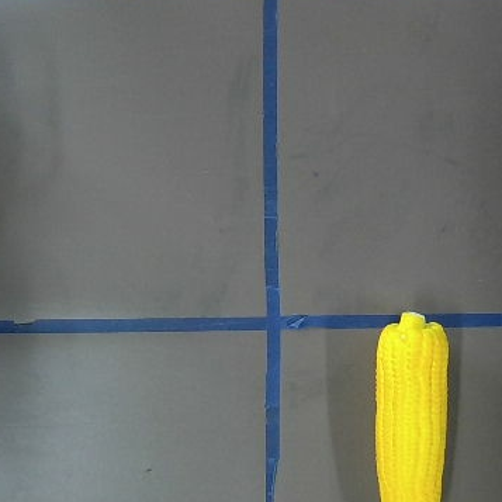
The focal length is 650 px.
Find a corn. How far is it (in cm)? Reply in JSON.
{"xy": [412, 438], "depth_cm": 43.6}
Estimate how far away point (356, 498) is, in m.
0.488
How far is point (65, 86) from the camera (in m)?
0.461
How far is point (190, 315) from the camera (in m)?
0.476
